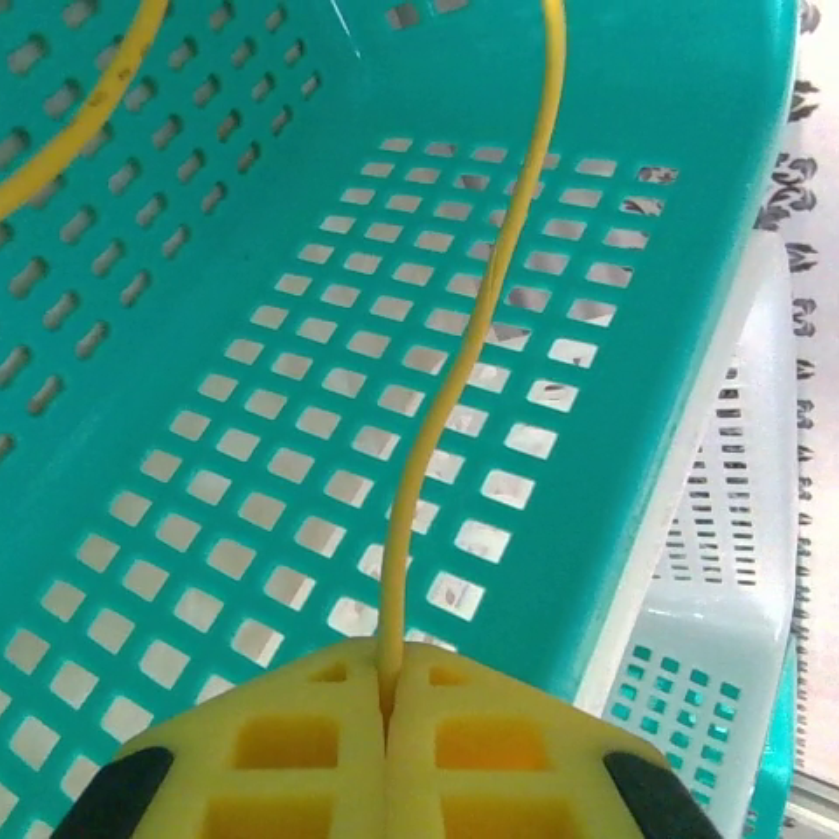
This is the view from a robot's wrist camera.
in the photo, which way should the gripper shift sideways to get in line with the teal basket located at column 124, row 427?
left
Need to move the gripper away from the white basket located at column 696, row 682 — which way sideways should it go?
left
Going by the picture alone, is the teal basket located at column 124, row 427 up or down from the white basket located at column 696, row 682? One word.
up
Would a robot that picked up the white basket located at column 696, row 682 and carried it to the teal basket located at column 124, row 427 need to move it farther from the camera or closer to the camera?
closer
